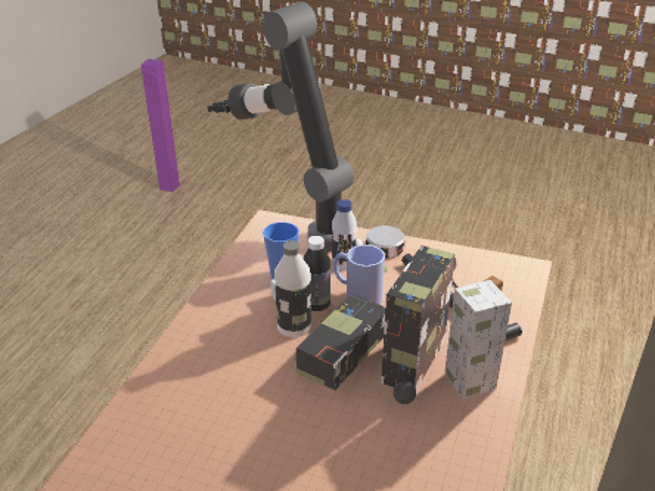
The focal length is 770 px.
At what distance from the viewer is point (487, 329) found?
126.3 centimetres

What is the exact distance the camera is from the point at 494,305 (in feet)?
4.075

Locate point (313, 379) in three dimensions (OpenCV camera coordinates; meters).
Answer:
(-0.025, 0.240, 1.372)

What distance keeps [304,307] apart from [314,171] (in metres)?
0.321

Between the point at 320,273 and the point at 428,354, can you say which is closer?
the point at 428,354

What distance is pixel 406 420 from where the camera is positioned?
1.294 metres

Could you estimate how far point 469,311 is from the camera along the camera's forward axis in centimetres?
124.7

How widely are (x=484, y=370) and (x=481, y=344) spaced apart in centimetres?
6.6

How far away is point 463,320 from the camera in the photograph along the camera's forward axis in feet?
4.176

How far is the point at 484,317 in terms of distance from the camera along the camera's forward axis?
1245mm

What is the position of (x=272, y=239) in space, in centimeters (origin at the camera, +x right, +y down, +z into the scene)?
(-11.5, -1.2, 161.1)

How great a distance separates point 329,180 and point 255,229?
0.856 feet

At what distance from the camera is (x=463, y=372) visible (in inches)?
51.63

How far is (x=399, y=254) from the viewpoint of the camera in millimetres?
1689

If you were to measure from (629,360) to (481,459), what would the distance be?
1.699m

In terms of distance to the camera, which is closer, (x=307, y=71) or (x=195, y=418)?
(x=195, y=418)
